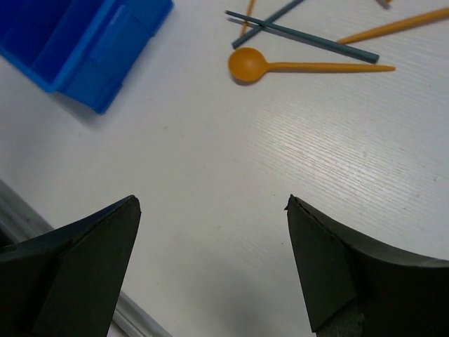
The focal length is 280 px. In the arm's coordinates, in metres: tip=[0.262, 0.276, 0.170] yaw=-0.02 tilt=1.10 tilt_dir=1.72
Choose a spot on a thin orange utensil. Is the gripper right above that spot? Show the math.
Thin orange utensil: pixel (245, 24)
Going straight down, the gripper lands at: (265, 214)
Offset right in the image ≈ -0.019 m
Offset up in the image ≈ 0.235 m
Image right, in the arm's axes = (cos(yaw), sin(yaw)) = (cos(-0.02), sin(-0.02)) = (1.000, -0.020)
Image up, in the arm's axes = (-sin(yaw), cos(yaw)) = (0.020, 1.000)
Move = offset right × image right + offset up × image up = -0.019 × (1.000, -0.020) + 0.235 × (0.020, 1.000) = (-0.014, 0.235) m
Goal = tip + move = (0.262, 0.276) + (-0.014, 0.235) = (0.248, 0.511) m
Distance to move = √((-0.014)² + 0.235²) = 0.235 m
Lined up (within 0.02 m)? 0.235 ≥ 0.02, so no
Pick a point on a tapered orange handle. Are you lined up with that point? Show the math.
Tapered orange handle: pixel (279, 66)
Going straight down, the gripper lands at: (265, 214)
Offset right in the image ≈ 0.021 m
Offset up in the image ≈ 0.167 m
Image right, in the arm's axes = (cos(yaw), sin(yaw)) = (cos(-0.02), sin(-0.02)) = (1.000, -0.020)
Image up, in the arm's axes = (-sin(yaw), cos(yaw)) = (0.020, 1.000)
Move = offset right × image right + offset up × image up = 0.021 × (1.000, -0.020) + 0.167 × (0.020, 1.000) = (0.024, 0.167) m
Goal = tip + move = (0.262, 0.276) + (0.024, 0.167) = (0.286, 0.443) m
Distance to move = √(0.024² + 0.167²) = 0.169 m
Lined up (within 0.02 m)? 0.169 ≥ 0.02, so no
